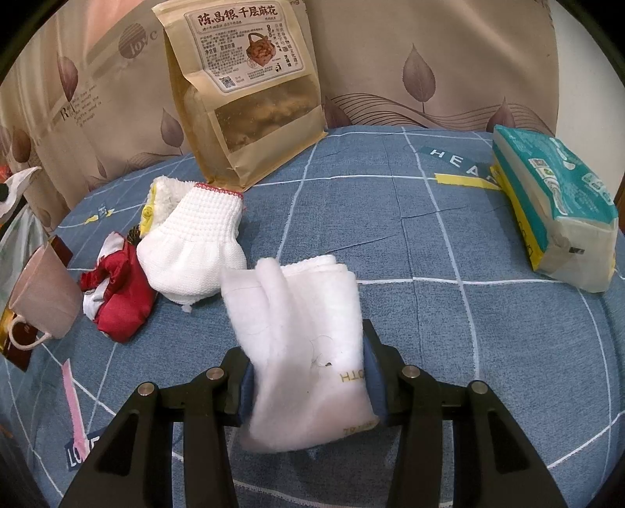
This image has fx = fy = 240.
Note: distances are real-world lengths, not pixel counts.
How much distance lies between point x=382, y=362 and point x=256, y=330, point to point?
About 5.6 centimeters, straight-line.
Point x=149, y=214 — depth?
About 16.0 centimeters.
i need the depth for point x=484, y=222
Maybe 16.0 centimeters.
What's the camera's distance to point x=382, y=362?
8.3 centimeters from the camera.
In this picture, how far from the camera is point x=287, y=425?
Maybe 7.7 centimeters.
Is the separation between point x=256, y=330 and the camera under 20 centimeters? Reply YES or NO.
YES
